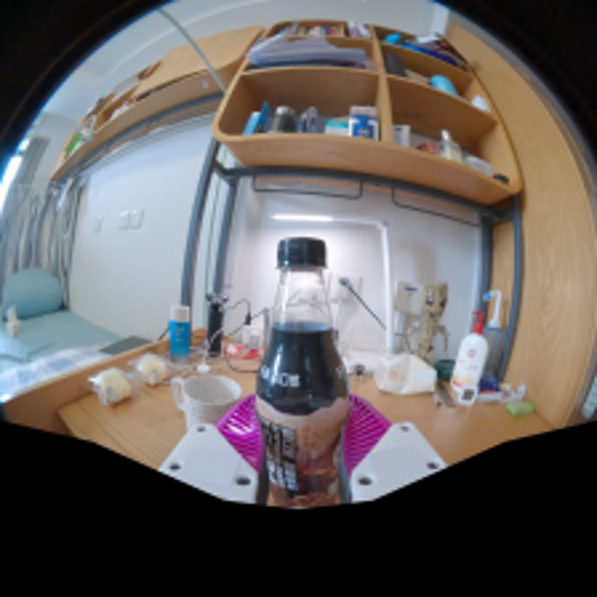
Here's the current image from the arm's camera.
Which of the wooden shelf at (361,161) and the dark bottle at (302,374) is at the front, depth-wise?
dark bottle
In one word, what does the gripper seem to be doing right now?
Grasping
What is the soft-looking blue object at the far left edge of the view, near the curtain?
A blue pillow
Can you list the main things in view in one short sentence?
There is a bottle of dark drink, a white mug, a blue bottle, a white pump bottle, a desk lamp, wooden shelves and a bed with a pillow.
